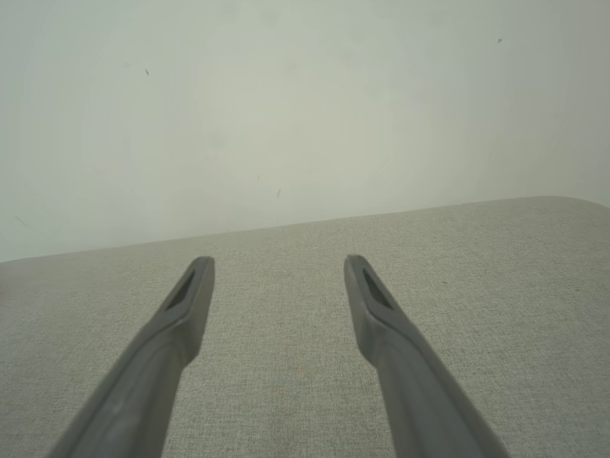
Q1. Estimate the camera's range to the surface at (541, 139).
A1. 20.4 inches

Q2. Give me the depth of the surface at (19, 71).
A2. 20.3 inches

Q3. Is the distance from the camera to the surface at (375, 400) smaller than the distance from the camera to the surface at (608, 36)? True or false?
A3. true

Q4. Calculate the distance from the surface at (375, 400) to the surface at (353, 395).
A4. 0.5 inches

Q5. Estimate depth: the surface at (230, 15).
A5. 18.7 inches

